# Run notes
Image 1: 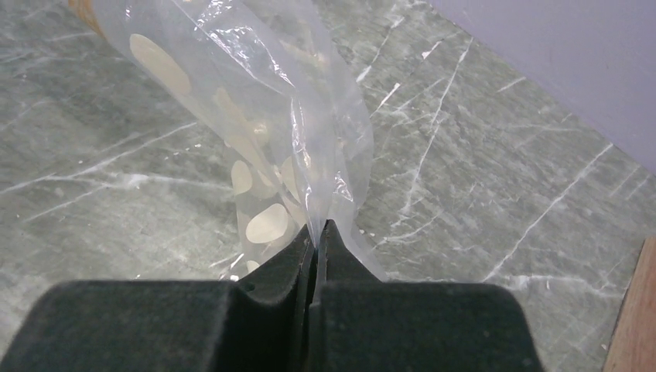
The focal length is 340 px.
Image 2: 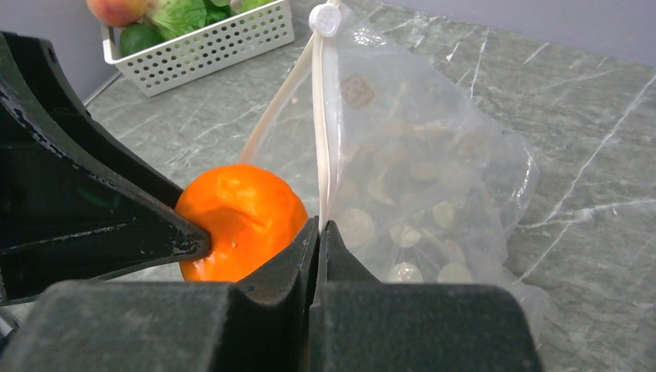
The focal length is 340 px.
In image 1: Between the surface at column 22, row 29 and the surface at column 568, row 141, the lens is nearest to the surface at column 22, row 29.
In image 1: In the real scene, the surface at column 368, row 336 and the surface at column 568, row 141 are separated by 51.7 centimeters, point to point.
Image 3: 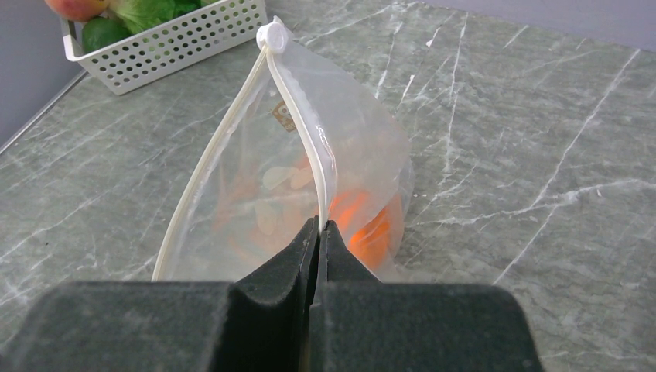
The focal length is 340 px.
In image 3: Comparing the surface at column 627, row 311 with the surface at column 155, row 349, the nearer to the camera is the surface at column 155, row 349.
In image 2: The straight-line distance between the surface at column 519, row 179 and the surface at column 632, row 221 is 12.4 centimeters.
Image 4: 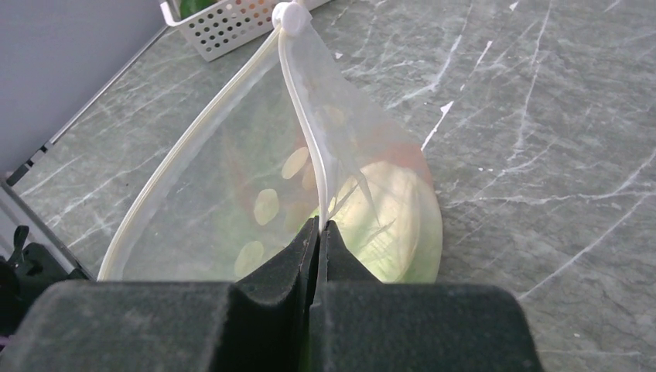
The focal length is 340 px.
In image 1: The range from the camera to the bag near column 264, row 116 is 34.5 centimeters.
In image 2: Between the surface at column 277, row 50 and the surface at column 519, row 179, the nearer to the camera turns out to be the surface at column 519, row 179.
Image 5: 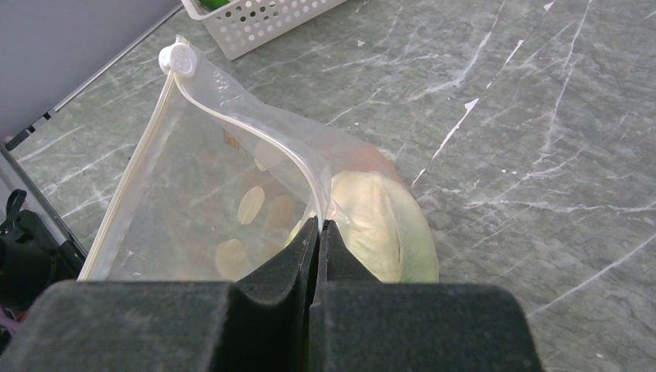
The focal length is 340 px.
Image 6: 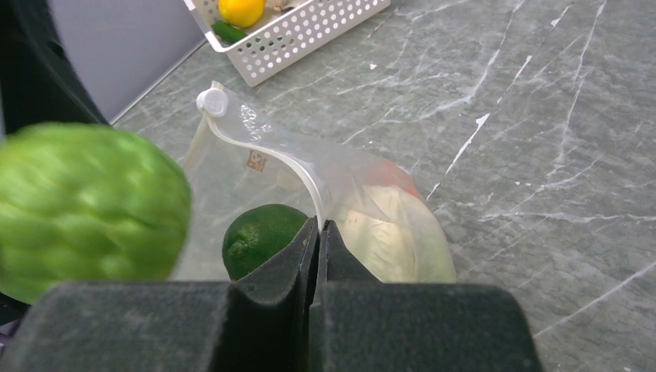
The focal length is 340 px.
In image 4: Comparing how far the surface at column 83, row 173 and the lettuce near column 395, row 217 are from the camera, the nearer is the lettuce near column 395, row 217.
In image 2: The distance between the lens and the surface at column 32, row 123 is 11.6 centimeters.
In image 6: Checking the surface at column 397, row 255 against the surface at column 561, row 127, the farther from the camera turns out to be the surface at column 561, row 127.
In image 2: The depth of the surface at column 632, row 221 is 37.2 centimeters.
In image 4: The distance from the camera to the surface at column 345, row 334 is 3.0 centimeters.
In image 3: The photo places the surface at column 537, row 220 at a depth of 37.3 centimeters.
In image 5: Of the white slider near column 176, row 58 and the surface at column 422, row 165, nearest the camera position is the white slider near column 176, row 58.
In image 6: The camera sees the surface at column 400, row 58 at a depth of 48.7 centimeters.
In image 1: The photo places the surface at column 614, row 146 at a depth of 45.8 centimeters.
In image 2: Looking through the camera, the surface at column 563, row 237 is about 37.3 centimeters away.
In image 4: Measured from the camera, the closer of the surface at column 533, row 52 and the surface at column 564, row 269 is the surface at column 564, row 269.
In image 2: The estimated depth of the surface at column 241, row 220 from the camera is 16.9 centimeters.
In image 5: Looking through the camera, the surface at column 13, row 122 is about 53.4 centimeters away.
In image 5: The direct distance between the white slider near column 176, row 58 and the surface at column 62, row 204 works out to 41.0 centimeters.
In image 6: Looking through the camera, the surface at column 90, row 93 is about 57.6 centimeters away.
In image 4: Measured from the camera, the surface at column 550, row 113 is 38.9 centimeters away.
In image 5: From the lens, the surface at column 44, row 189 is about 45.0 centimeters away.
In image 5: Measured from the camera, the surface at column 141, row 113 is 48.1 centimeters away.
